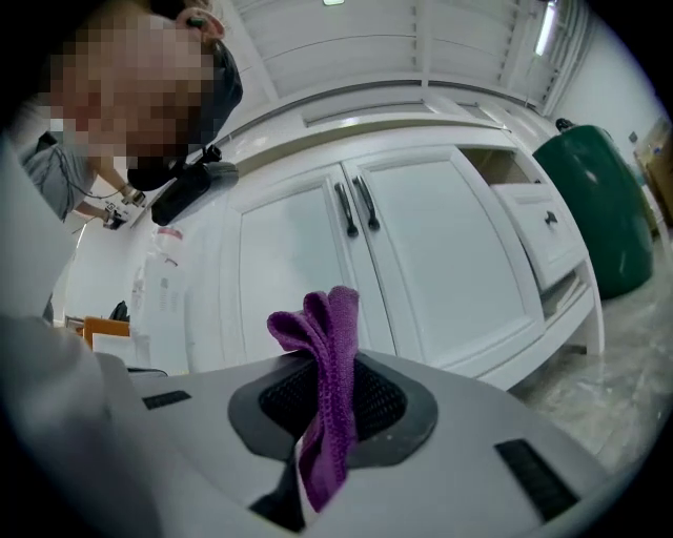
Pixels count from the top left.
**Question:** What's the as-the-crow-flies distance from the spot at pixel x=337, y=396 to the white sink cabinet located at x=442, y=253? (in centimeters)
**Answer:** around 23.6 centimeters

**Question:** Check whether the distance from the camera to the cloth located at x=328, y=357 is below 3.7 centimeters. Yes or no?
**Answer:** no

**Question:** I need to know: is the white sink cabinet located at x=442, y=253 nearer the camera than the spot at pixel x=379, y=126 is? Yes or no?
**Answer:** yes

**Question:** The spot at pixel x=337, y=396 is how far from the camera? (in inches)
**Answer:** around 3.1 inches

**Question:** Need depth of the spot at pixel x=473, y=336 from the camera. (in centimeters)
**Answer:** around 17.8 centimeters

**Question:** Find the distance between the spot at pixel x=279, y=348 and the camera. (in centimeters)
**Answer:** around 22.3 centimeters

